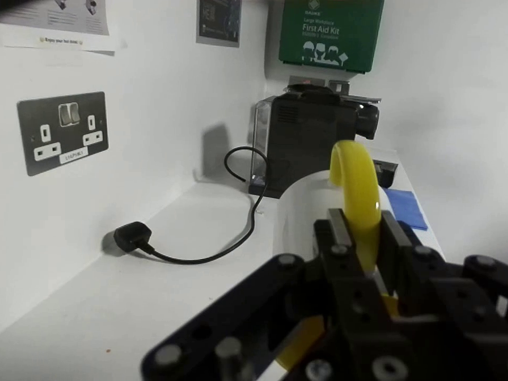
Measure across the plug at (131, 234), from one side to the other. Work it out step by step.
Real size ≈ 4.2 cm
Opposite edges: (129, 223), (135, 248)
Size in the image = √((135 − 129)² + (248 − 223)²) = 26 px
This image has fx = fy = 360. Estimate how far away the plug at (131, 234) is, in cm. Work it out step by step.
Distance = focal length × real size / size in the image = 360 × 4.2 / 26 = 58.2 cm
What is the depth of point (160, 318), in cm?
45.7
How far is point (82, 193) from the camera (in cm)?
51.2
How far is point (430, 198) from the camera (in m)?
1.50
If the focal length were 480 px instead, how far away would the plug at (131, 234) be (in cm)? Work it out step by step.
Distance = focal length × real size / size in the image = 480 × 4.2 / 26 = 77.5 cm
